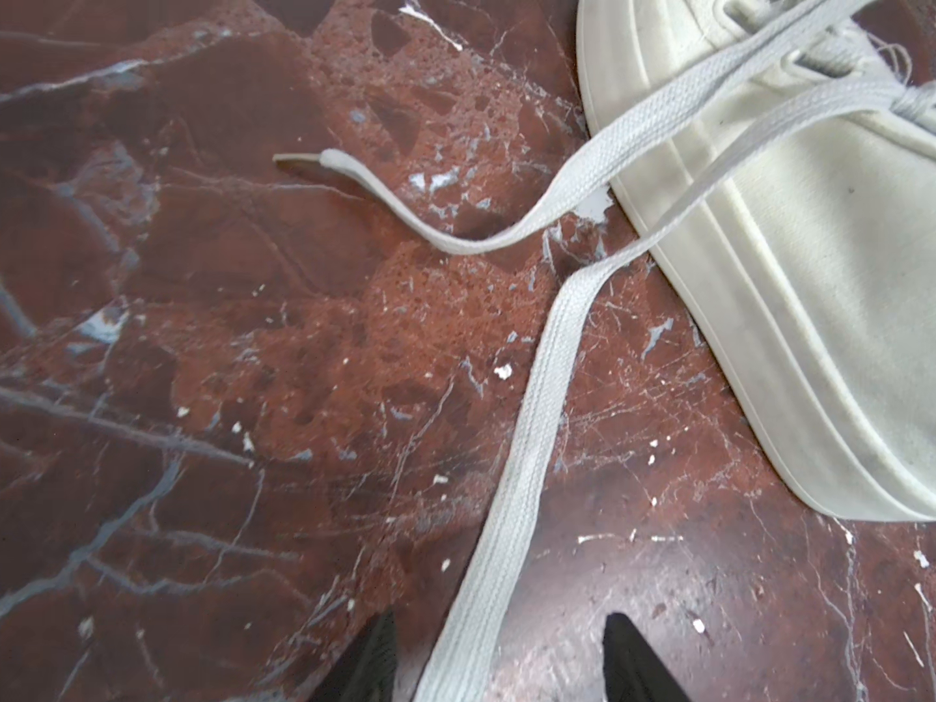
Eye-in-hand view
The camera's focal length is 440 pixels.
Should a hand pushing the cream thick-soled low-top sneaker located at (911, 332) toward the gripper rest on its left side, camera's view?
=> no
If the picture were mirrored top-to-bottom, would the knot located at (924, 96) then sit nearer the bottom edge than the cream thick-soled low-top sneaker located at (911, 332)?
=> yes
